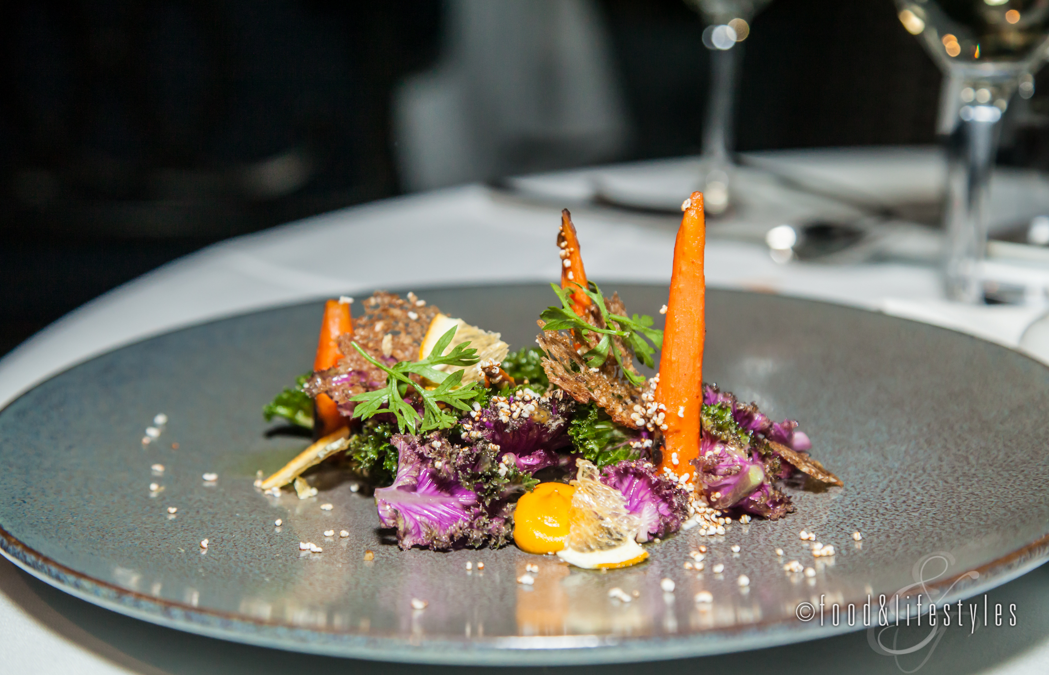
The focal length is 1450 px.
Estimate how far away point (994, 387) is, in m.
0.427
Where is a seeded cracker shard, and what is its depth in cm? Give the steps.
Location: (373, 342)
Edge pixels: (312, 396), (429, 305)
Apparent size = √((429 − 312)² + (396 − 305)²) = 148 px
Real size ≈ 4.3 cm
Depth = focal length × real size / apparent size = 1450 × 4.3 / 148 = 42.1 cm
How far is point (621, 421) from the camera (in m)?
0.383
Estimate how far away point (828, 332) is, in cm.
49.5
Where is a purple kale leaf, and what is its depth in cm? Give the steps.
Location: (449, 493)
Edge pixels: (378, 489), (529, 489)
Apparent size = 529 − 378 = 151 px
Real size ≈ 3.8 cm
Depth = focal length × real size / apparent size = 1450 × 3.8 / 151 = 36.5 cm
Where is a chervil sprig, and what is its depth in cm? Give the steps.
Location: (424, 394)
Edge pixels: (354, 411), (479, 359)
Apparent size = √((479 − 354)² + (411 − 359)²) = 135 px
Real size ≈ 3.6 cm
Depth = focal length × real size / apparent size = 1450 × 3.6 / 135 = 38.7 cm
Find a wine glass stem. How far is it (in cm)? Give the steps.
Location: (969, 205)
Edge pixels: (961, 301), (980, 106)
Apparent size = √((980 − 961)² + (301 − 106)²) = 196 px
Real size ≈ 7.9 cm
Depth = focal length × real size / apparent size = 1450 × 7.9 / 196 = 58.4 cm
